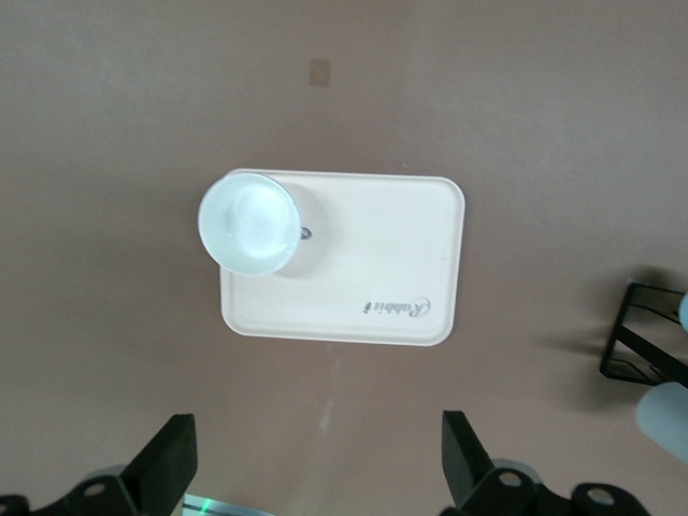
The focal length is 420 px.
> Edge to edge, how wide is the white bowl?
124 mm
> Camera-to-light blue cup range?
452 mm
> depth from camera for the white bowl
519 mm
